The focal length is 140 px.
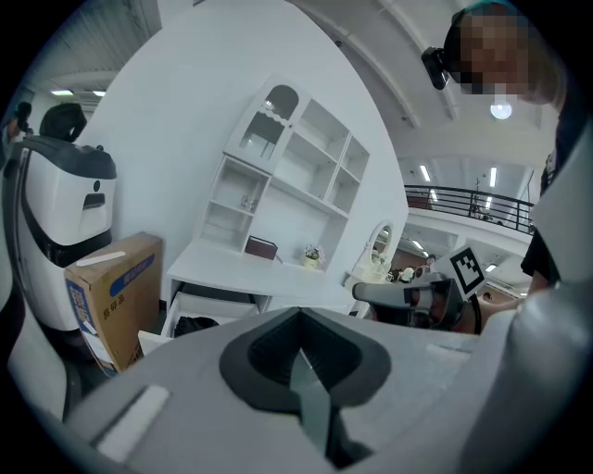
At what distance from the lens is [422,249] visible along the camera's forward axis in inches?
166.26

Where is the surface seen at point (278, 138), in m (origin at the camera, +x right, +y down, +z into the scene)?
(-0.107, -0.563, 0.686)

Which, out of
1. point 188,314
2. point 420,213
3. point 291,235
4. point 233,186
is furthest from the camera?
point 420,213

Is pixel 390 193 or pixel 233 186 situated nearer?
pixel 233 186

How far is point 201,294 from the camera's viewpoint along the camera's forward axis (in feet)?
1.867

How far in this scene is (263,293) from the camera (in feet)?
1.685

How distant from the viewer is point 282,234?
3.596 feet

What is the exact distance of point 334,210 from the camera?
0.996 metres

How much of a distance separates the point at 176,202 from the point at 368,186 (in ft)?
5.677

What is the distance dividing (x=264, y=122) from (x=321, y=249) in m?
0.895

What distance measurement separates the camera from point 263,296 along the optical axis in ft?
1.929

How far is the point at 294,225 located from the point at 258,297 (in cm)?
64.7

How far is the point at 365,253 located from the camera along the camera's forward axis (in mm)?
1650

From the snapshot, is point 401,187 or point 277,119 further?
point 401,187

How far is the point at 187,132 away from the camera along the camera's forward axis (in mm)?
620

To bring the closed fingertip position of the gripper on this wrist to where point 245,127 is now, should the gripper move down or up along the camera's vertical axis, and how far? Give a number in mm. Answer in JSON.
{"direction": "up", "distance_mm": 633}

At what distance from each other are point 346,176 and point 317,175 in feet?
0.771

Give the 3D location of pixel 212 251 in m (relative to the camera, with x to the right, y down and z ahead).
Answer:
(-0.431, 0.067, 0.649)

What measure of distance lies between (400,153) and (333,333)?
6044mm

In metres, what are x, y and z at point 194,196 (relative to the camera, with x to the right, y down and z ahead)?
(-0.648, -0.262, 0.745)

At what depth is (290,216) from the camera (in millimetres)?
1091

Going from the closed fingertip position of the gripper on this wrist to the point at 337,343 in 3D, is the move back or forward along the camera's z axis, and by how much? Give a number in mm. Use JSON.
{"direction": "back", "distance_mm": 43}

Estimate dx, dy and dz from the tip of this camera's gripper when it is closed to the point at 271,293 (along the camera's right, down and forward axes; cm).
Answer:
(-11.2, 16.4, 41.9)

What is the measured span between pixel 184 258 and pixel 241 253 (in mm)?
332

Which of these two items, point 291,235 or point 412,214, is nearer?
point 291,235

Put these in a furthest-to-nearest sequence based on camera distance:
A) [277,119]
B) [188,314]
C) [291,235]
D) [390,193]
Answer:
[390,193] → [291,235] → [277,119] → [188,314]

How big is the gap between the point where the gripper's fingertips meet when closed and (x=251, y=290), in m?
0.441
